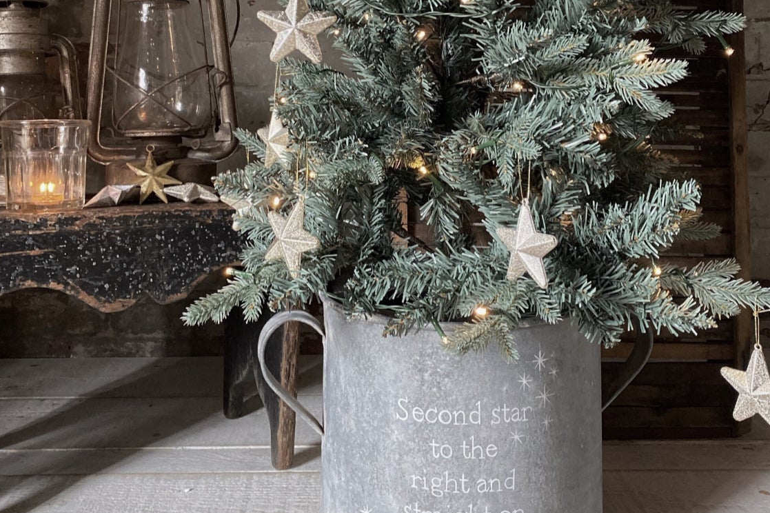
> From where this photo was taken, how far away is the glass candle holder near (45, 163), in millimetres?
1510
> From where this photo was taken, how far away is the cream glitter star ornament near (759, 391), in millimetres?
1240
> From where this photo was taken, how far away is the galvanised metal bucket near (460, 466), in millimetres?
1207
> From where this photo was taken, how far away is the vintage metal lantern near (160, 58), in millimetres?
1683
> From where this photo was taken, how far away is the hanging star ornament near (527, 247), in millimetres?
1155
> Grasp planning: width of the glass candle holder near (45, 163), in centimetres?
9.1
